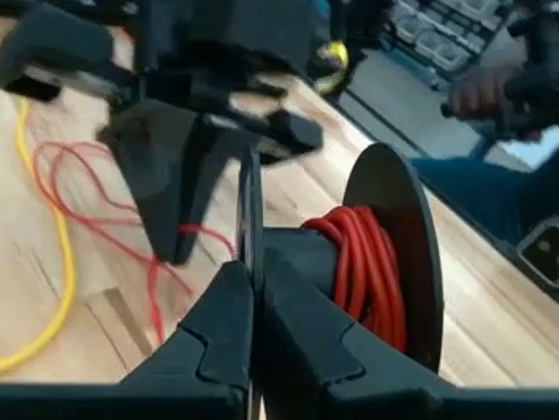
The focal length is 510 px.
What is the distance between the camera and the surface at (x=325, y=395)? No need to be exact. 61mm
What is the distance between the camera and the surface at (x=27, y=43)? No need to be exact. 199mm
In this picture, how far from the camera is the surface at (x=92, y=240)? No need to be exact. 293mm
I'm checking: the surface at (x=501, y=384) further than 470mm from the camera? no
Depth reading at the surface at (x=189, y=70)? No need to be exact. 255mm
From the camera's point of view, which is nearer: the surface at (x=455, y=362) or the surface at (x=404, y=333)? the surface at (x=404, y=333)
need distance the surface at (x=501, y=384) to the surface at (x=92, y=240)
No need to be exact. 281mm
